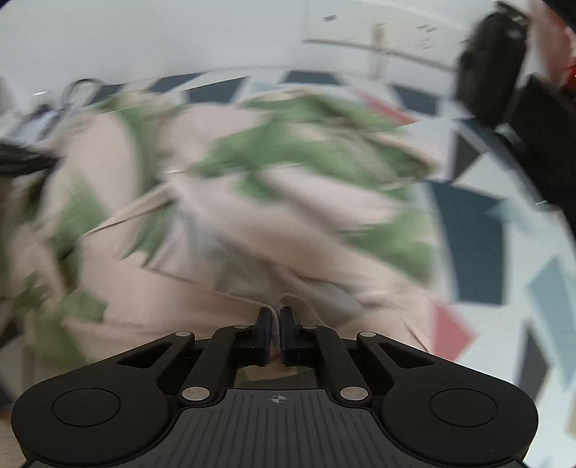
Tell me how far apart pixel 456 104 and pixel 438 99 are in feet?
0.133

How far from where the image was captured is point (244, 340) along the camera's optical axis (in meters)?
0.094

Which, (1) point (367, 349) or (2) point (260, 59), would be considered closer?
(1) point (367, 349)

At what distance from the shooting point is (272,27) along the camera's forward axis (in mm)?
352

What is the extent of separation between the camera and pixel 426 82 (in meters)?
0.373

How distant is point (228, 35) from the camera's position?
371 mm

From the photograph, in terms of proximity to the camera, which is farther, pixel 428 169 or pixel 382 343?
pixel 428 169

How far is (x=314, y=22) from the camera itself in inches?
13.12

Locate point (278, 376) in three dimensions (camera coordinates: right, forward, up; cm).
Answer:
(0.1, 13.1, -6.6)

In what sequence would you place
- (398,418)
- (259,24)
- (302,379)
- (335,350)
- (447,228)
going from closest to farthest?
(398,418) < (335,350) < (302,379) < (447,228) < (259,24)

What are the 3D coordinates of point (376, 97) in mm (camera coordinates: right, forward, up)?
(148, 342, 228)

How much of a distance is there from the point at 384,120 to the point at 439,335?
0.272m

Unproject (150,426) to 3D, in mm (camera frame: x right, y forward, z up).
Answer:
(-26, 43, -37)

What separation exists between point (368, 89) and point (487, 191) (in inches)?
9.65

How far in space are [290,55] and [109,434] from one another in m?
0.528

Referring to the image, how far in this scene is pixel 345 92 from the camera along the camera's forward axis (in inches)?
13.68

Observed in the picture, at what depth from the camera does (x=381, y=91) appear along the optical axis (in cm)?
35.6

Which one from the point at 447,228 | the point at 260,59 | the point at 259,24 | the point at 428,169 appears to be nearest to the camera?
the point at 447,228

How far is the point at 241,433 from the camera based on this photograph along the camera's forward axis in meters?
0.045

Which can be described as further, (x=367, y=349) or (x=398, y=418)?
(x=367, y=349)

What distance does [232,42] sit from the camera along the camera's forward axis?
382mm

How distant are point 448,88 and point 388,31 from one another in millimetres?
157

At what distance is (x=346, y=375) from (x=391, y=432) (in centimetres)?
2.3
